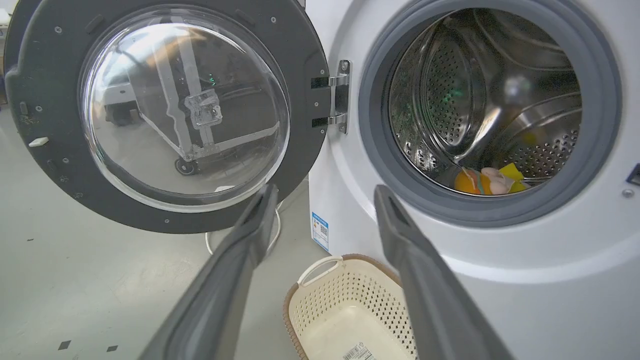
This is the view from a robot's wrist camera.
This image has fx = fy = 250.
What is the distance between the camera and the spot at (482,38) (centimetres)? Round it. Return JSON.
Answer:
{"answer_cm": 57}
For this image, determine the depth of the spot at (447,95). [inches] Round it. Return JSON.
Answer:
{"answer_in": 27}
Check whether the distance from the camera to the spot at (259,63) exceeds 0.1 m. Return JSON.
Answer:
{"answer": true}
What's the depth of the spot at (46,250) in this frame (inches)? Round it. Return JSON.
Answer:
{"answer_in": 31}
